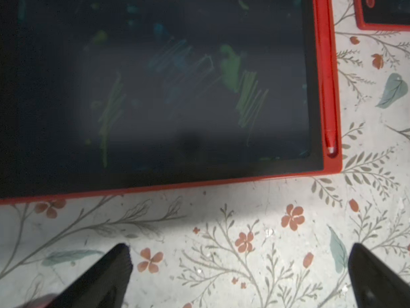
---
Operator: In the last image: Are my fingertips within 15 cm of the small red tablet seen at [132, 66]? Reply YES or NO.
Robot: YES.
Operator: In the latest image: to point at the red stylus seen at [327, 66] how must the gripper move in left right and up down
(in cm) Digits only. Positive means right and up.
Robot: [+6.3, +5.2]
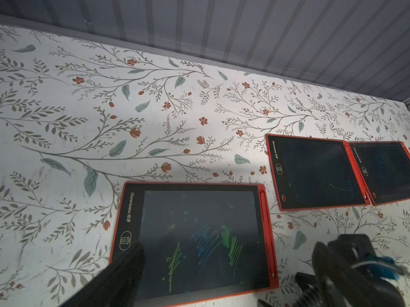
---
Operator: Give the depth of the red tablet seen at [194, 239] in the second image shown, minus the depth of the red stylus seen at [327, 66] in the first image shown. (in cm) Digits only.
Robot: 8.0
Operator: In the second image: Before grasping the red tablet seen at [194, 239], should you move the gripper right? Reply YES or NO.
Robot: NO.
